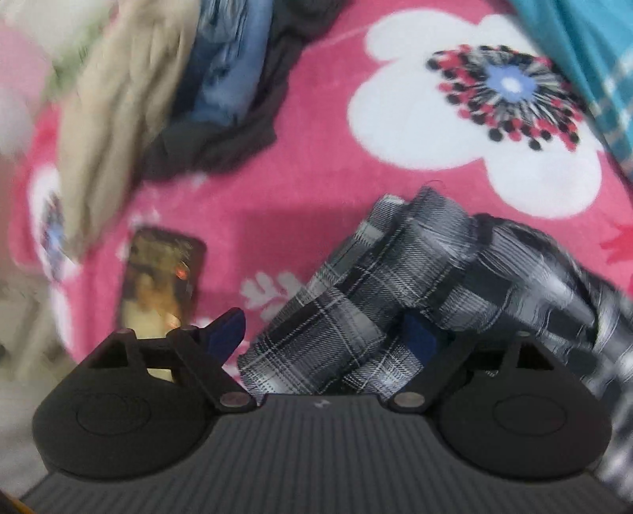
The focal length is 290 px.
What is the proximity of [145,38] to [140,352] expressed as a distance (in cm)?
17.2

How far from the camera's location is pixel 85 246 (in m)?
0.202

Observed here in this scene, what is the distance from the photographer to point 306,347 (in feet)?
0.421

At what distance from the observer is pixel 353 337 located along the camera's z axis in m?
0.123

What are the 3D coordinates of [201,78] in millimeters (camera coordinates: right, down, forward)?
(-78, -108, 161)

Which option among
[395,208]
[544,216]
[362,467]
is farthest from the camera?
[544,216]

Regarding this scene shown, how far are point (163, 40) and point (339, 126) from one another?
5.26 inches

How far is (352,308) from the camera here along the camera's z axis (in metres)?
0.126

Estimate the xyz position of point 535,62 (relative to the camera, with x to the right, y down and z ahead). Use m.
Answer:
(0.187, -0.157, 0.168)

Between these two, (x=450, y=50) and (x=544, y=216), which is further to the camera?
(x=450, y=50)

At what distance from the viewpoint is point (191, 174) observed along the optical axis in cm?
21.3

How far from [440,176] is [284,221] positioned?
107 millimetres

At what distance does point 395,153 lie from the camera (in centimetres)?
18.6

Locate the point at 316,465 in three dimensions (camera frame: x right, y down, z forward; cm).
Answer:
(-0.1, 3.8, 4.0)

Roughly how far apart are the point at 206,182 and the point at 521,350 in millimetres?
218

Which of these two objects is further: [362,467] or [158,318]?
[158,318]

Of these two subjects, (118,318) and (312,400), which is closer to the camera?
(312,400)

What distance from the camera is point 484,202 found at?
17.0cm

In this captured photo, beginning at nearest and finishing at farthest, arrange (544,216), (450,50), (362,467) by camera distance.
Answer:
(362,467) < (544,216) < (450,50)

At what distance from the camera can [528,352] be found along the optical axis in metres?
0.070

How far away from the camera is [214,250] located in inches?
7.81

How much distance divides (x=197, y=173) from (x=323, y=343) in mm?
163

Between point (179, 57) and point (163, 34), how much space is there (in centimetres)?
2.1
